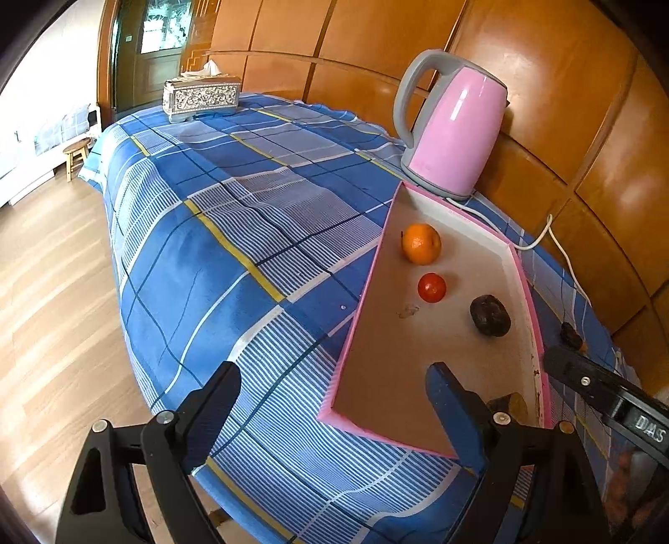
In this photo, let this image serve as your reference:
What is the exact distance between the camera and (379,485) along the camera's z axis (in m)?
0.132

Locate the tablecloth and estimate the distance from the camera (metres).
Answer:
[234,234], 0.212 metres

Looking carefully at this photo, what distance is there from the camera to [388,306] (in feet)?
0.661

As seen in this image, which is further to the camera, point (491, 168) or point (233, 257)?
point (491, 168)

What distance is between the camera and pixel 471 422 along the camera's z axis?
0.068 meters

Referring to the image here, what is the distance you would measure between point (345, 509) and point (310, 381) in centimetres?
12.2

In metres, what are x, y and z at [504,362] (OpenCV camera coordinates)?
(0.161, 0.066, 0.195)

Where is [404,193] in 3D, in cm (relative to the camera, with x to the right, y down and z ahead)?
(9.4, -12.7, 30.8)

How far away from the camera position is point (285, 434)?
161 millimetres

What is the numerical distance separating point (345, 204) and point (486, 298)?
0.611 feet

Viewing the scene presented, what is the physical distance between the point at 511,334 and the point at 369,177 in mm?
289

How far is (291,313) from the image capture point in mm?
177

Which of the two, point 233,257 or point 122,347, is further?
point 122,347

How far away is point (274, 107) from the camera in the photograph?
535mm

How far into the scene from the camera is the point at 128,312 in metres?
0.212

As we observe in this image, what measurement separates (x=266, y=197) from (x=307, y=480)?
0.890 feet

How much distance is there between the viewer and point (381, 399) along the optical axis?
152mm

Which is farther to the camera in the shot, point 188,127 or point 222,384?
point 188,127
